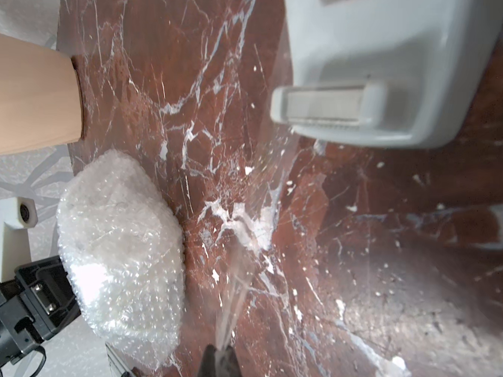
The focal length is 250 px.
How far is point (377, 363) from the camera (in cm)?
12.0
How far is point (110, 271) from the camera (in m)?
0.185
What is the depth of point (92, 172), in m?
0.227
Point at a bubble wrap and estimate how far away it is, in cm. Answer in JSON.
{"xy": [121, 233], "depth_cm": 19.2}
